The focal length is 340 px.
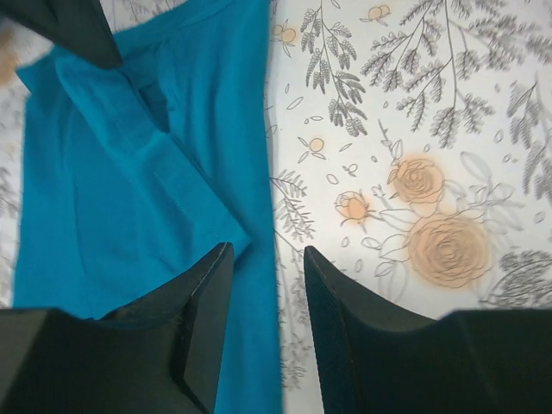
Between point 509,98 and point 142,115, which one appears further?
point 142,115

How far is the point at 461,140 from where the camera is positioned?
190 mm

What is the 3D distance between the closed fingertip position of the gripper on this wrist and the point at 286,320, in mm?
69

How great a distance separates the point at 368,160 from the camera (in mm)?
204

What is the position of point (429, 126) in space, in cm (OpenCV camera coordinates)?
(9.4, -4.9, 19.7)

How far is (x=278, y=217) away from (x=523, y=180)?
13.5 centimetres

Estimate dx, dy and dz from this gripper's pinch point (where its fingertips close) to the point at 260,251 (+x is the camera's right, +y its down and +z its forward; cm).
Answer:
(-0.4, 0.7, 5.8)

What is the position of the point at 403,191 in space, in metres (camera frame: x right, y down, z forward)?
(0.077, -0.011, 0.194)

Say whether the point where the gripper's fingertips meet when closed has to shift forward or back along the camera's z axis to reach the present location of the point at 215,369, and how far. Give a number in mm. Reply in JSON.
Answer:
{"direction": "back", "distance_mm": 42}

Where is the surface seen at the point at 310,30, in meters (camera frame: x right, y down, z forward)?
(0.030, -0.127, 0.238)

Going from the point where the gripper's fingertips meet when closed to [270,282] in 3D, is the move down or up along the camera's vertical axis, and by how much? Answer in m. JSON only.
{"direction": "down", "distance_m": 0.025}

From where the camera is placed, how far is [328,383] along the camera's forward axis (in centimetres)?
8.5

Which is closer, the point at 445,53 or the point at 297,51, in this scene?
the point at 445,53

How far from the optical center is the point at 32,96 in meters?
0.304

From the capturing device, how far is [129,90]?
22.7cm

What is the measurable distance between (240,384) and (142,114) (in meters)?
0.179

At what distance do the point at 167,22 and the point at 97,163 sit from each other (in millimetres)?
130

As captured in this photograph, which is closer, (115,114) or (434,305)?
(434,305)

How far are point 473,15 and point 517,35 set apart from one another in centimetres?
2.8

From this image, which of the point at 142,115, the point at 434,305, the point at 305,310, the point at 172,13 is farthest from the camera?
the point at 172,13

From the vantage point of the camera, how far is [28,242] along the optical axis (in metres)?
0.273

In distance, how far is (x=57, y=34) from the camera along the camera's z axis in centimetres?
19.0

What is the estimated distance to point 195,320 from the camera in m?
0.079

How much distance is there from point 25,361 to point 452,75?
0.768 feet

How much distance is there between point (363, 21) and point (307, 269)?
18.5 cm

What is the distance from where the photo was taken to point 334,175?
0.686 ft

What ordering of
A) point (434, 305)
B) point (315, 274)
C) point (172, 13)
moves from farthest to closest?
point (172, 13)
point (434, 305)
point (315, 274)
